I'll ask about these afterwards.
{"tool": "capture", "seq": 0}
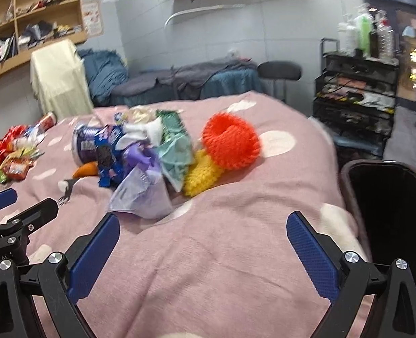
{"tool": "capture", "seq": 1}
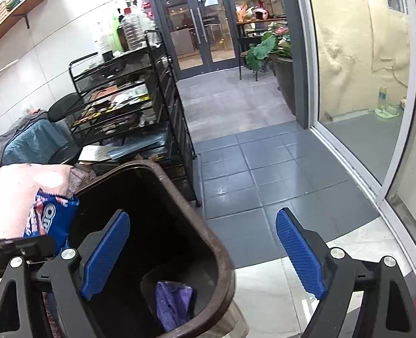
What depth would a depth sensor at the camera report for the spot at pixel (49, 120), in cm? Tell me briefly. Close to 105.0 cm.
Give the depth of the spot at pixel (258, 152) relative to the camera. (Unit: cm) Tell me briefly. 139.0 cm.
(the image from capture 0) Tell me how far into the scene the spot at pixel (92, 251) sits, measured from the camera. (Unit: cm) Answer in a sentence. It's 8.0 cm away.
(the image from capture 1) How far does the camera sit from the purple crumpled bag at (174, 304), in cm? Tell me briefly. Close to 36.5 cm.
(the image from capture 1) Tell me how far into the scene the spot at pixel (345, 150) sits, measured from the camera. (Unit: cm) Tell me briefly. 107.1 cm.
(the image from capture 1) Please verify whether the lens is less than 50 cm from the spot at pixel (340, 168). no
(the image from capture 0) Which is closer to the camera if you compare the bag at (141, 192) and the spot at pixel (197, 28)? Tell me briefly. The bag at (141, 192), I think.
